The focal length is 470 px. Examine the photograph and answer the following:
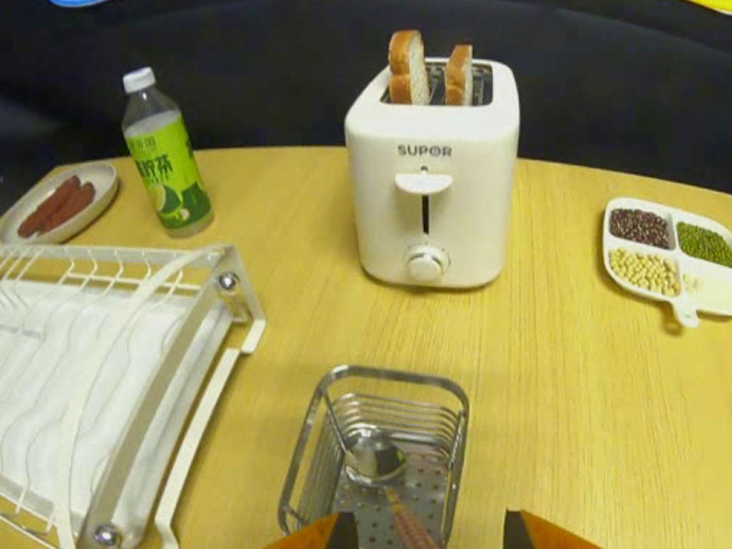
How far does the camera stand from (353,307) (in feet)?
1.255

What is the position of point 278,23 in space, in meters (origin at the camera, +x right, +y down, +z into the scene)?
(-0.131, -0.391, 0.548)

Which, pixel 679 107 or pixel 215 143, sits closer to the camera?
pixel 679 107

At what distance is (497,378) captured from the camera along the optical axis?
1.034 ft

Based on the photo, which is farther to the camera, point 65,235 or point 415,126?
point 65,235

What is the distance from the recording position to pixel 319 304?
38.9 centimetres

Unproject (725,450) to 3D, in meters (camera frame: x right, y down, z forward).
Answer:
(0.250, 0.135, 0.238)

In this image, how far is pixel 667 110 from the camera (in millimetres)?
557

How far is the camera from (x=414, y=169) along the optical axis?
309mm

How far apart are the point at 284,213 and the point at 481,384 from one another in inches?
11.90

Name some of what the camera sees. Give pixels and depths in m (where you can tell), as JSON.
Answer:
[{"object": "spoon", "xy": [415, 539]}, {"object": "basket", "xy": [373, 463], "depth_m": 0.252}]

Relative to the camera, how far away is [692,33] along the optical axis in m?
0.458

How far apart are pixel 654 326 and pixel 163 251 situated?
39.8 centimetres

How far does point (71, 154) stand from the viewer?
2.472 feet

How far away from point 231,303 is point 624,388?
0.308 m

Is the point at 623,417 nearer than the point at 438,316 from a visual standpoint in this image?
Yes

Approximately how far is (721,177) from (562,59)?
14.46 inches

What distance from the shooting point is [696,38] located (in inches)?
18.13
